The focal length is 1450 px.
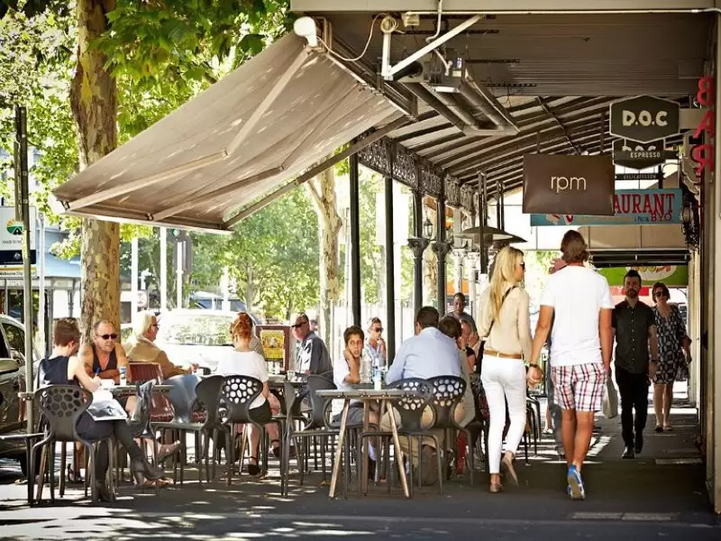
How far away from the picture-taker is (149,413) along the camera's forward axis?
12344 mm

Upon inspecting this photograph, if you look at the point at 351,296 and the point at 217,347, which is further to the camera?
the point at 217,347

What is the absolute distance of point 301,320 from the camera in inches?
652

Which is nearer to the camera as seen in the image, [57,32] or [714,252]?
[714,252]

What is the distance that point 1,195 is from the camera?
28.3 meters

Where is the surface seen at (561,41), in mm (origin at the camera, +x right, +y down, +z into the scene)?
(1746, -1988, 12555)

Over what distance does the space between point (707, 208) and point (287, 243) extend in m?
45.8

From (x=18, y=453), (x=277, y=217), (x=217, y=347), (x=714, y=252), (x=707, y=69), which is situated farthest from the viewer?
(x=277, y=217)

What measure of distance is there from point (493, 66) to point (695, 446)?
17.4ft

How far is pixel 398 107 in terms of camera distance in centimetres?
1363

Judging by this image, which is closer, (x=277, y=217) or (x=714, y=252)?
(x=714, y=252)

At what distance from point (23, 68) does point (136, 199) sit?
10019 mm

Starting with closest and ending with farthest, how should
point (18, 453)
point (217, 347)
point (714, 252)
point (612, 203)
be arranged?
point (714, 252) < point (18, 453) < point (612, 203) < point (217, 347)

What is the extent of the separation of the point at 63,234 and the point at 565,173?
43029mm

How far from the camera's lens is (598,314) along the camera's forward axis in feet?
37.0

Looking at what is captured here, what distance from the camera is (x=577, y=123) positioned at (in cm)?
2375

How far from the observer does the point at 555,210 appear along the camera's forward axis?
18.8m

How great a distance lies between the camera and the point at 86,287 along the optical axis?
1522cm

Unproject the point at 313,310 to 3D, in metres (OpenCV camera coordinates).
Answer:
(-2.13, 1.81, 65.31)

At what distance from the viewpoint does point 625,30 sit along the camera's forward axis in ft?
39.4

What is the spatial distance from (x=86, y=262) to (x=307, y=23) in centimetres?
581

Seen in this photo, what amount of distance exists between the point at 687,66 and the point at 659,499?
4302 mm

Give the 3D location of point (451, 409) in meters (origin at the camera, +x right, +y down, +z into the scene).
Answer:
(0.77, 1.19, 12.38)
